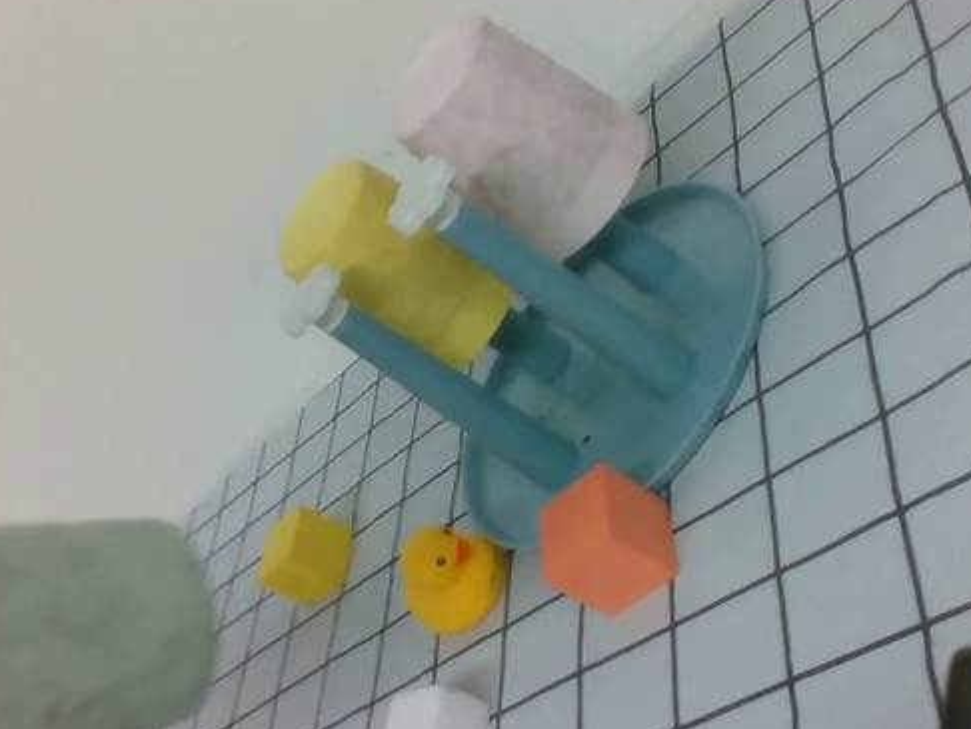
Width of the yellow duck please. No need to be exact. 0.04 meters
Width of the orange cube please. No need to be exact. 0.05 meters
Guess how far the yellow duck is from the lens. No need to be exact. 0.49 meters
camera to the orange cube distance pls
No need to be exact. 0.41 meters
